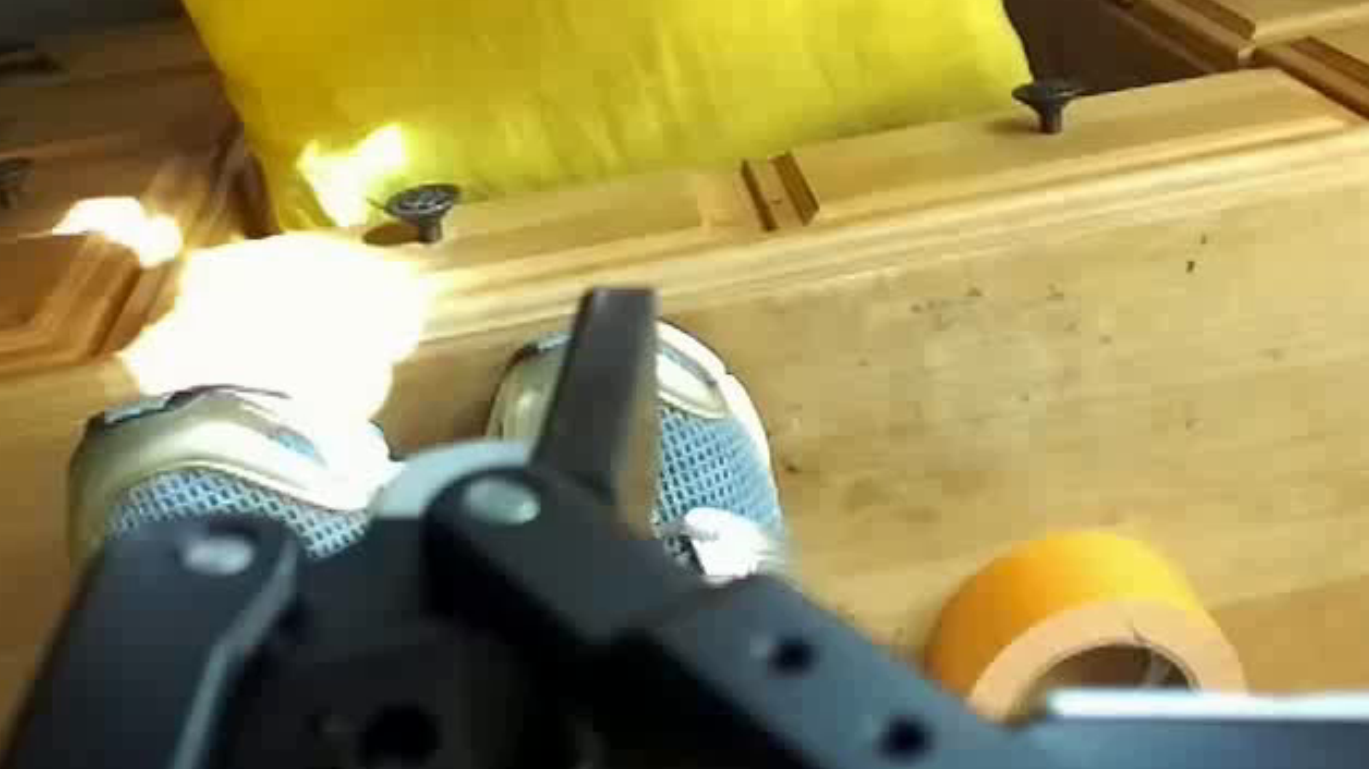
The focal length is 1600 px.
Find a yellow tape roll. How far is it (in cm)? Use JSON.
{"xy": [1082, 595], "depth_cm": 60.7}
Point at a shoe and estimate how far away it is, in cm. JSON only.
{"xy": [713, 475], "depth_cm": 54.9}
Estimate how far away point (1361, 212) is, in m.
0.623
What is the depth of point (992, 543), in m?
0.644
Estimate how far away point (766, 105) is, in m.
0.800
